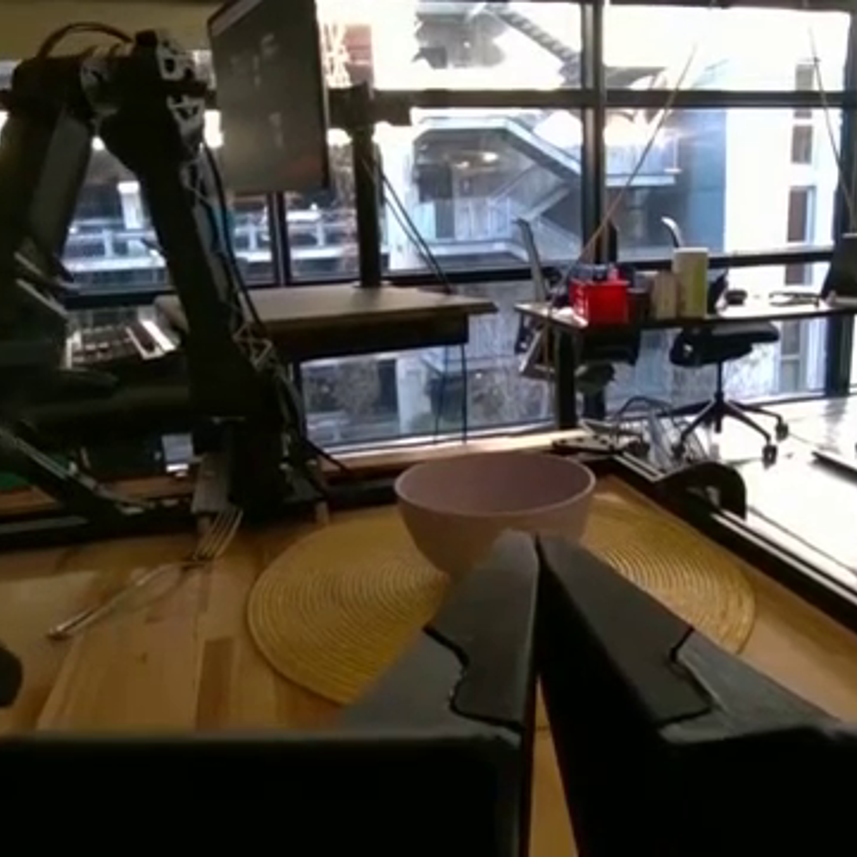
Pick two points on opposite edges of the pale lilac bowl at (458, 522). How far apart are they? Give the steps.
Physical size ≈ 15.0 cm
Opposite edges: (409, 530), (590, 470)
Apparent size = √((590 − 409)² + (530 − 470)²) = 191 px
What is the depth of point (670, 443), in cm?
348.1
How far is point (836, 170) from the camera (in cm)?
385.5
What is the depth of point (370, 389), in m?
3.561
